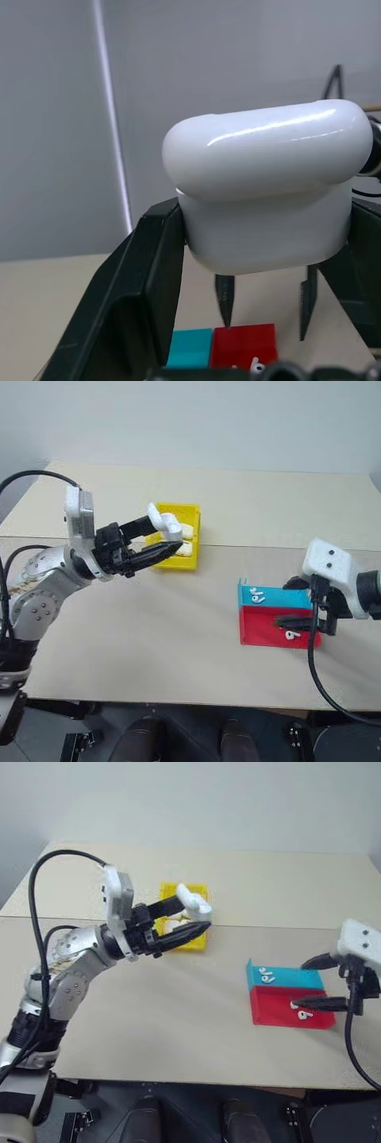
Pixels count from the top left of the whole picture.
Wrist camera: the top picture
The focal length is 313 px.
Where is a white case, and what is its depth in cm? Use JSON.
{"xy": [266, 191], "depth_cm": 7.9}
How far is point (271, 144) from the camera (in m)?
0.07
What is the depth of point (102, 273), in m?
0.06
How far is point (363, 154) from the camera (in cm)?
7.8
